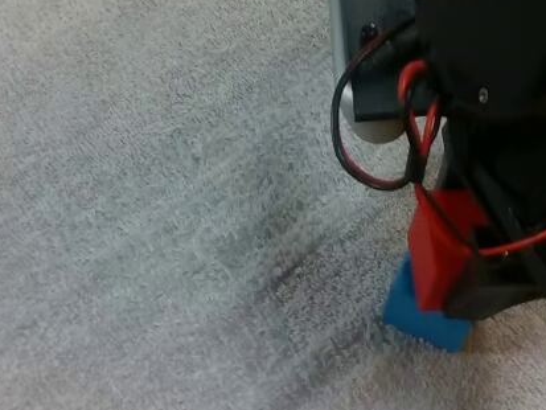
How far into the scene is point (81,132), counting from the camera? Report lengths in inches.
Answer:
14.3
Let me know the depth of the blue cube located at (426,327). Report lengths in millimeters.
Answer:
324
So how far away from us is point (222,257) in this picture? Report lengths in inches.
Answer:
13.6
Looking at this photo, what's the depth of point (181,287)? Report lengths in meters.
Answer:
0.340
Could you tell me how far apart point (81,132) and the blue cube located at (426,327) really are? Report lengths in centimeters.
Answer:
17.2
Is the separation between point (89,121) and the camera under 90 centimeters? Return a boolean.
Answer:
True
